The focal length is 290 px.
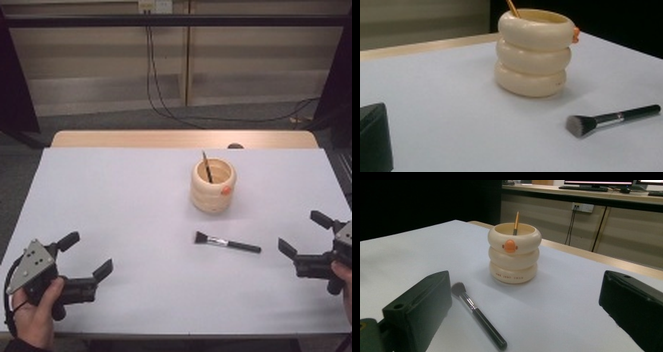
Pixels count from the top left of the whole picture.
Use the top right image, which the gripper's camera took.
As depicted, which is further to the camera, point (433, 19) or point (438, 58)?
point (433, 19)

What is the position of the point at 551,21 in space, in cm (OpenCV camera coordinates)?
(5.6, -9.2, 41.8)

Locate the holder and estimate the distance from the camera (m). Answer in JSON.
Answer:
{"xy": [533, 54], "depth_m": 0.362}

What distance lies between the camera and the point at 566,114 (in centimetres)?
36.0

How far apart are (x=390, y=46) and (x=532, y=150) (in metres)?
1.519

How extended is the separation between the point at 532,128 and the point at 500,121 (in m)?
0.037

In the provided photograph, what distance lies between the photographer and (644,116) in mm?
373

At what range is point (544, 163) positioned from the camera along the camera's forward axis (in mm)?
273

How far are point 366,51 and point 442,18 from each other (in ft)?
4.322

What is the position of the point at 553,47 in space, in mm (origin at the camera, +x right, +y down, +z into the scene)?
(51, -46, 358)

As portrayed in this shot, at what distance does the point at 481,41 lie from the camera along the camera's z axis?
0.648 m

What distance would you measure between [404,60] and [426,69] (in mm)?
45

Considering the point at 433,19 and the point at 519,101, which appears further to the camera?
the point at 433,19

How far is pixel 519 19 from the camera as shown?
360 mm

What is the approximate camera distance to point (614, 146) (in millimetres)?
313

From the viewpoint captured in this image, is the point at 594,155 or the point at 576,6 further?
the point at 576,6

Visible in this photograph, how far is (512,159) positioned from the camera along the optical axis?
0.894ft

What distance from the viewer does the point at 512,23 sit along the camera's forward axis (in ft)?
1.182

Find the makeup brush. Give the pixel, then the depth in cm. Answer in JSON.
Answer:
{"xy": [609, 118], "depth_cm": 34.4}
